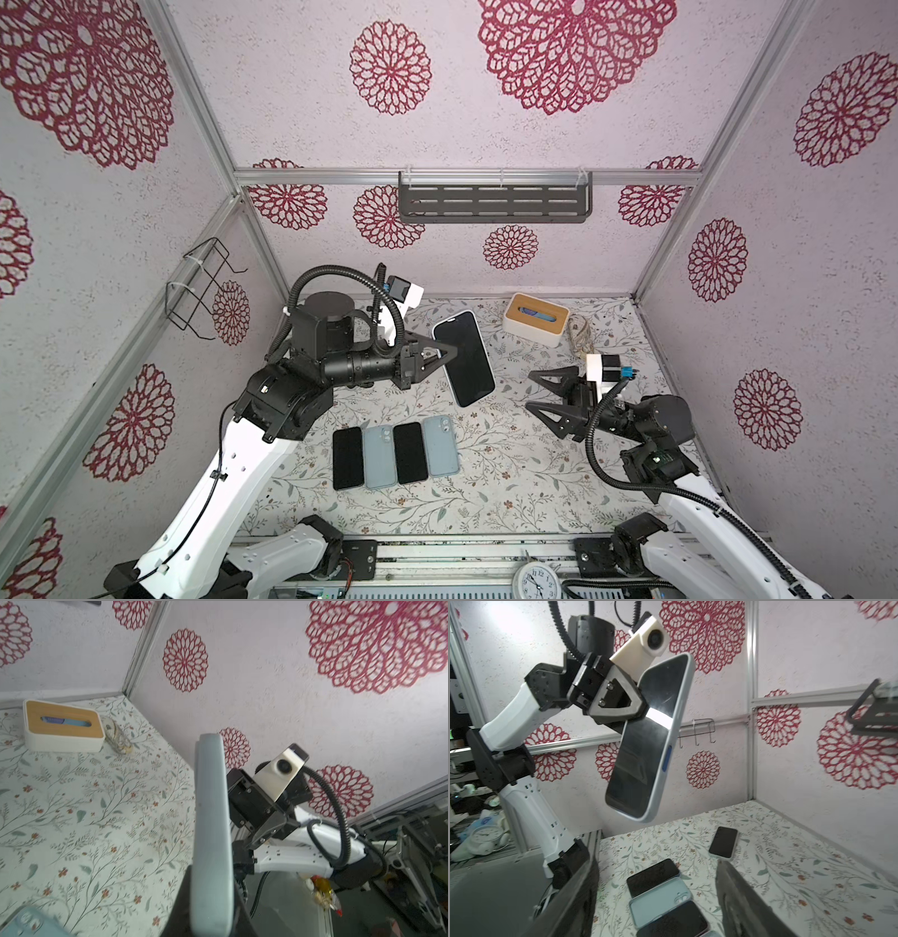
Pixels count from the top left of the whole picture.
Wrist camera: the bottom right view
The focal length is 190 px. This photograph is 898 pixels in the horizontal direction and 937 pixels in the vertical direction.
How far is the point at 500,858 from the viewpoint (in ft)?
2.19

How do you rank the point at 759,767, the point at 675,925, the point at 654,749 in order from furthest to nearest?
the point at 759,767
the point at 675,925
the point at 654,749

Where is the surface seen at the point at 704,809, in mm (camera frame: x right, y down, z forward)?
(140, 183, 937)

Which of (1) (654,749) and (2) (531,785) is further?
(2) (531,785)

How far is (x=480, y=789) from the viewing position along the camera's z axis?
0.91 metres

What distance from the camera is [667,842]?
0.69m

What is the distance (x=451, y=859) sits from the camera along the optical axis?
0.68 metres

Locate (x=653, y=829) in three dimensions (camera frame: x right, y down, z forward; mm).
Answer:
(-89, 229, 767)

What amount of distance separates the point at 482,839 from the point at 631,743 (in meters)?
0.92

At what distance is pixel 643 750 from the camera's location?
17.4 cm

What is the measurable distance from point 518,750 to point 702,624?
0.76m

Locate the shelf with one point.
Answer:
(885, 715)

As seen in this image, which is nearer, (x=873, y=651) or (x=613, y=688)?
(x=613, y=688)

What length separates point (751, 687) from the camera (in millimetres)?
839

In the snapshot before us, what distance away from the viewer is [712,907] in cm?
46.0

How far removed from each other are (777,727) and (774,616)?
0.38 meters

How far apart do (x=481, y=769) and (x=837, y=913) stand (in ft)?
2.62

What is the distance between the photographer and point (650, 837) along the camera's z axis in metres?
0.72
